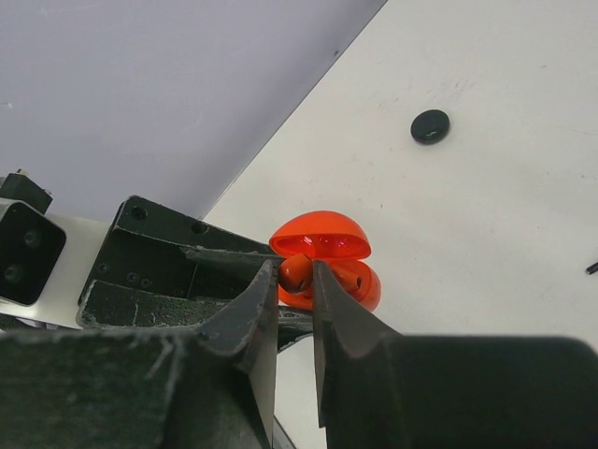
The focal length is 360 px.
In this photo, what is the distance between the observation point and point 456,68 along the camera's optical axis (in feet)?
1.68

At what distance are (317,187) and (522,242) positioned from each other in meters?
0.28

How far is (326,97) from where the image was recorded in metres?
0.64

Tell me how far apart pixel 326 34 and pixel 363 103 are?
25.9 cm

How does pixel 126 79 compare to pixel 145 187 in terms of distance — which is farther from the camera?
pixel 145 187

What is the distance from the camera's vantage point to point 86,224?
0.20 meters

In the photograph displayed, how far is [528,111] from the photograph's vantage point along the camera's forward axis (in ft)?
1.38

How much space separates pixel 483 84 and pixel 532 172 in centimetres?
15.7

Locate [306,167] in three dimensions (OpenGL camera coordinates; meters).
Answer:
(0.010, 0.094, -0.578)

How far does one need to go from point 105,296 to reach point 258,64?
0.62 metres

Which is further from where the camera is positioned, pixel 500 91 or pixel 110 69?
pixel 110 69

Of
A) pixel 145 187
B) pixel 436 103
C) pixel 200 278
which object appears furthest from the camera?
pixel 145 187

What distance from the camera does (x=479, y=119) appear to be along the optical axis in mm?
451

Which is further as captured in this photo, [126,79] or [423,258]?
[126,79]

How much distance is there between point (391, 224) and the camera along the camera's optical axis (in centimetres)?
44.5

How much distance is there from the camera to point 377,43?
638 mm

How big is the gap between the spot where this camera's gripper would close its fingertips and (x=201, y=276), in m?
0.09

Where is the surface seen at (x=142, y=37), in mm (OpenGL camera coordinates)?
(-245, 293, -558)

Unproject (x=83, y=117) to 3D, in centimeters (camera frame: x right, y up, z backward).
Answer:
(-33.7, 17.0, -55.9)

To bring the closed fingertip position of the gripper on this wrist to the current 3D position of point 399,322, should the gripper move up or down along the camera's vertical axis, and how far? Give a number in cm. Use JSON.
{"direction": "down", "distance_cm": 8.3}

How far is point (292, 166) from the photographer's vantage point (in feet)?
1.96

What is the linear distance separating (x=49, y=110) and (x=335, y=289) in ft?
1.97

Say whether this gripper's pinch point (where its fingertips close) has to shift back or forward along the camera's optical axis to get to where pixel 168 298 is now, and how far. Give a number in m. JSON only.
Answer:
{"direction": "forward", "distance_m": 0.030}

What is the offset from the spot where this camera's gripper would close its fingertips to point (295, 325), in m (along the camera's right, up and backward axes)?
(-0.001, -0.031, -0.028)

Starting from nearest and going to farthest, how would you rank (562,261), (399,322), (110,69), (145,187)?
(562,261), (399,322), (110,69), (145,187)

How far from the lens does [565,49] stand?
434 mm

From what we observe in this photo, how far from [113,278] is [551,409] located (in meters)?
0.20
